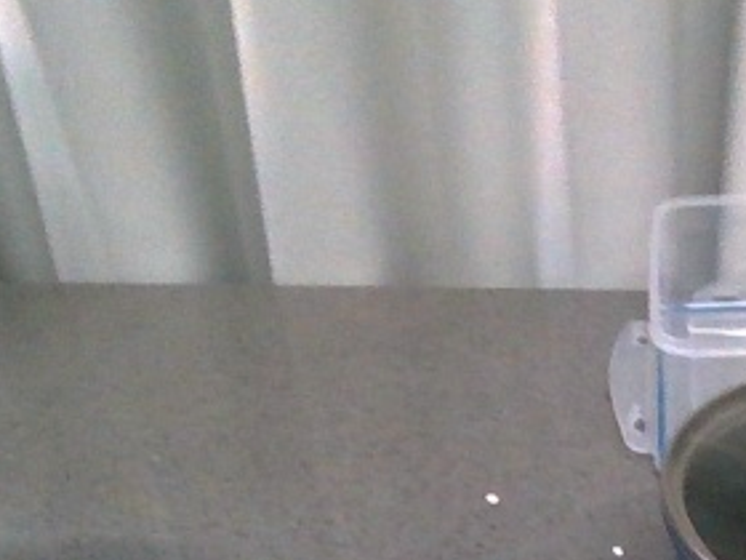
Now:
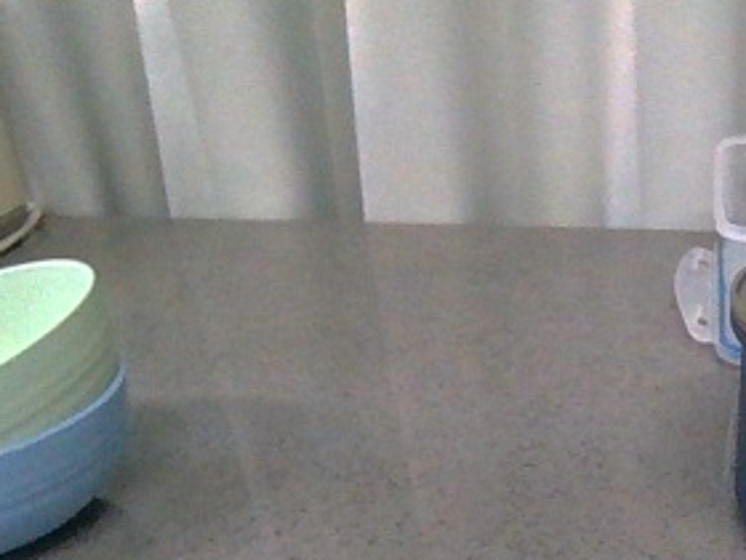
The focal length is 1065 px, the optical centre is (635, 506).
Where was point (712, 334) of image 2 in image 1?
[650, 443]
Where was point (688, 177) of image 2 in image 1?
[627, 227]
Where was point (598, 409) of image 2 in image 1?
[522, 545]
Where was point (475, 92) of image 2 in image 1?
[388, 142]
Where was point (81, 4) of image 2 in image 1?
out of view
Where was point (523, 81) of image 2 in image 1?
[441, 128]
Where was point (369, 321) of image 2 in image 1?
[271, 422]
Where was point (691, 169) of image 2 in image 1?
[628, 223]
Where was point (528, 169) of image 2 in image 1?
[451, 222]
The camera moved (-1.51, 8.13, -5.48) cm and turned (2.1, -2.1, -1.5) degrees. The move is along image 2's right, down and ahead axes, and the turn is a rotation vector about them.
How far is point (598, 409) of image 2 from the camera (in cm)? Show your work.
Match in image 1: (522, 545)
Lens distortion: small
Corrected for the turn = (522, 545) rotated by (-2.1, 2.1, 1.5) degrees = (560, 582)
Parallax in y = 582 - 409 = 173 px
Pixels from centre = 582 - 506 = 76 px
Depth = (focal length * move down - pixels from centre * move ahead) / parallax = (1065 * 8.13 - 76 * (-5.48)) / 173 = (8658.45 - (-416.48)) / 173 = 9074.93 / 173 = 52.5 cm
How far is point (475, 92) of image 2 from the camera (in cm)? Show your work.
Match in image 1: (388, 142)
Lens distortion: small
Corrected for the turn = (388, 142) rotated by (-2.1, 2.1, 1.5) degrees = (440, 182)
Parallax in y = 182 - 92 = 90 px
Pixels from centre = 182 - 506 = -324 px
Depth = (focal length * move down - pixels from centre * move ahead) / parallax = (1065 * 8.13 - (-324) * (-5.48)) / 90 = (8658.45 - 1775.52) / 90 = 6882.93 / 90 = 76.5 cm
